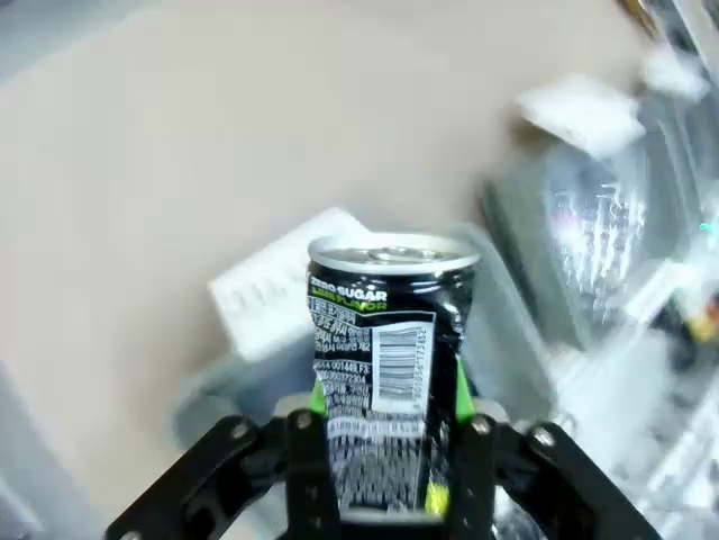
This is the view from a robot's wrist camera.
> How far from the camera would you say the dark can located at (388, 371) is?
10.7 cm
> Is the point at (643, 467) or is the point at (424, 59) the farther one from the camera?
the point at (643, 467)
> Estimate depth: the point at (515, 235).
38.3 cm
> At what distance from the camera does the point at (619, 163) appear?
45.6 cm
> Distance of the point at (32, 242) from the lens?
28.5 cm
> Give the depth of the point at (551, 36) relative to the camera.
46.4 cm
> What depth does the camera see the point at (353, 119) at?
37.9 cm
> Not the pixel distance, the real one: how far is the point at (32, 242) from the point at (619, 163)?
68.1 cm
